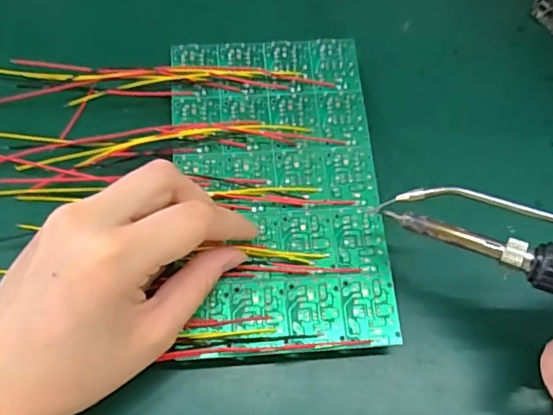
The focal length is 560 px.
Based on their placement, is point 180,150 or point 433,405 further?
point 180,150

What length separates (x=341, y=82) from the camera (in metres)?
0.31

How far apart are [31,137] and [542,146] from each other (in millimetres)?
283

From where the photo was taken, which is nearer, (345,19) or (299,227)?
(299,227)

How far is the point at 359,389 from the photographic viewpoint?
25.4 centimetres

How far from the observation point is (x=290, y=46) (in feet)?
1.06

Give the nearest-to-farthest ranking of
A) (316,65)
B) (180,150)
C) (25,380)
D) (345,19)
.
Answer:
(25,380), (180,150), (316,65), (345,19)

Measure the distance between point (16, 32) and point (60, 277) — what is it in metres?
0.19

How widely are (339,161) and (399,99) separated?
0.06 metres

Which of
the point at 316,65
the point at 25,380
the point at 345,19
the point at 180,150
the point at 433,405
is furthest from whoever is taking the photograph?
the point at 345,19

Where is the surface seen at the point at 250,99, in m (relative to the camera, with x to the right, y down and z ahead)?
(-0.014, -0.057, 0.306)

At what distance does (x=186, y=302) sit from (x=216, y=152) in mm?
88

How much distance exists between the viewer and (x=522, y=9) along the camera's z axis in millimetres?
358

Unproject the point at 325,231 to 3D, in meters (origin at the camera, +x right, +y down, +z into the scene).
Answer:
(0.024, 0.012, 0.273)

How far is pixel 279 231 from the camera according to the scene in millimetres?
273

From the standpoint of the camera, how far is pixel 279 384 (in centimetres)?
25.3

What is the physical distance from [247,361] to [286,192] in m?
0.09

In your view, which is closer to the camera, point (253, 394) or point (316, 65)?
point (253, 394)

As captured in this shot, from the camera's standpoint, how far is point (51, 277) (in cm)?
20.0

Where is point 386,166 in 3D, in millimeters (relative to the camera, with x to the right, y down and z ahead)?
(58, -22, 300)

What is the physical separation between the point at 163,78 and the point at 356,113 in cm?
10.4

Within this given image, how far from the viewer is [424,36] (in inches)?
13.66

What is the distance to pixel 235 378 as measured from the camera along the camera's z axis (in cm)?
25.2
